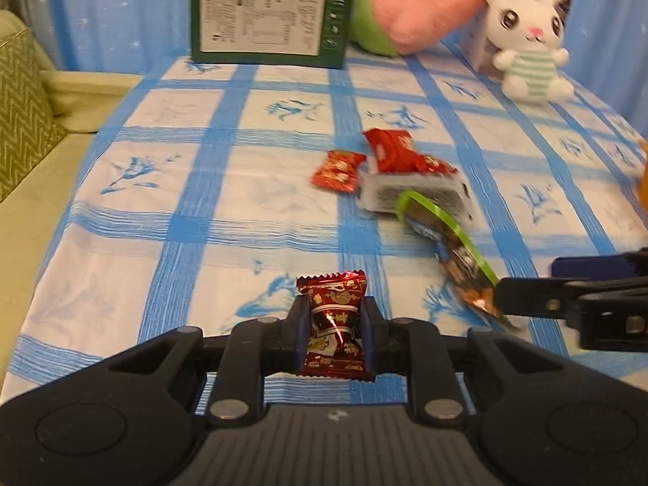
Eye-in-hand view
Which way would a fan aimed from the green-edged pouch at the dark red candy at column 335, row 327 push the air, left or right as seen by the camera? left
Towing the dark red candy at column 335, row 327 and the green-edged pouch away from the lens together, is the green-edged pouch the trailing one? no
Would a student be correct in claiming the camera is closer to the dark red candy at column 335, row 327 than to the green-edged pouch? yes
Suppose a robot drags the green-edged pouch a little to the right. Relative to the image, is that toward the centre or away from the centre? away from the centre
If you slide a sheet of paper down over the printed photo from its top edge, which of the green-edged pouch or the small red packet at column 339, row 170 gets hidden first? the small red packet
